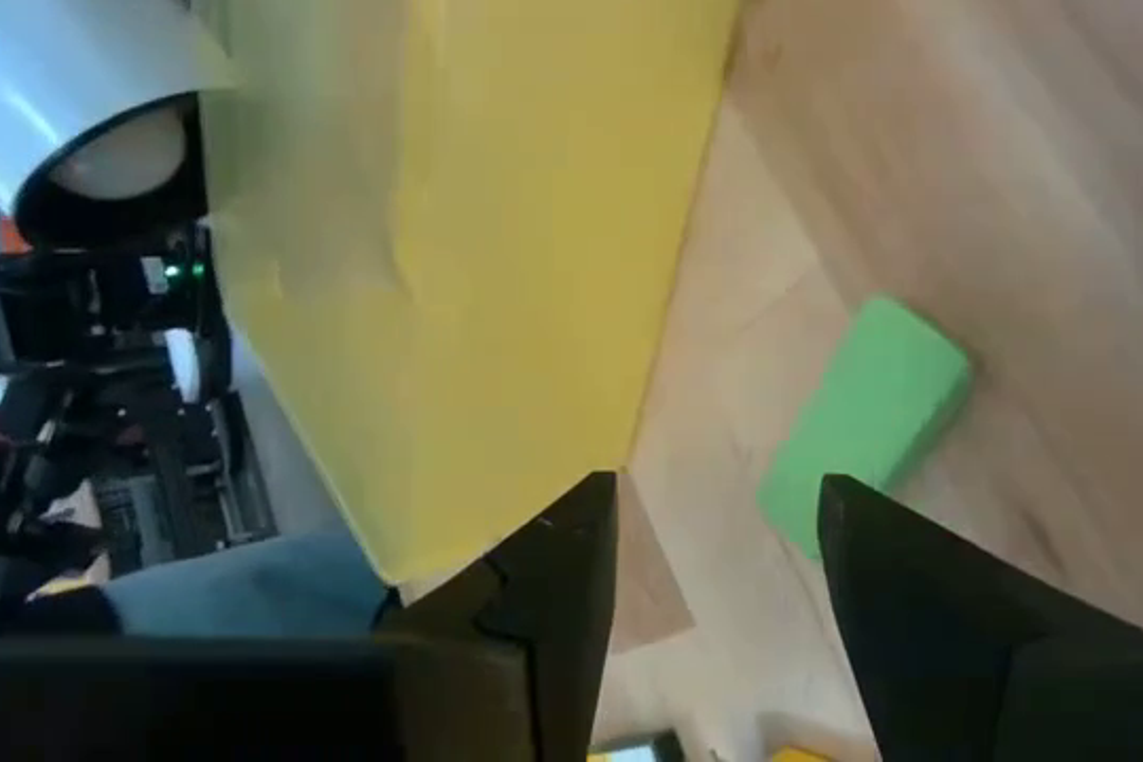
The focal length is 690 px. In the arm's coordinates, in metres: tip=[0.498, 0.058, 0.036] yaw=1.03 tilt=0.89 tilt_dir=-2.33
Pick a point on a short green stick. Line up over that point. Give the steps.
Short green stick: pixel (866, 426)
Spot straight below the gripper: (844, 460)
Gap right in the picture: about 0.004 m
Gap up in the picture: about 0.007 m
Picture right, in the arm's axes = (cos(yaw), sin(yaw)) = (cos(1.03), sin(1.03)) = (0.515, 0.857)
Picture up, in the arm's axes = (-sin(yaw), cos(yaw)) = (-0.857, 0.515)
Move = gap right * picture right + gap up * picture up = 0.004 * (0.515, 0.857) + 0.007 * (-0.857, 0.515) = (-0.004, 0.007) m
Goal = tip + move = (0.498, 0.058) + (-0.004, 0.007) = (0.494, 0.065) m
Length of the move = sqrt((-0.004)^2 + 0.007^2) = 0.008 m
Lined up before moving (within 0.02 m)? 0.008 < 0.02, so yes
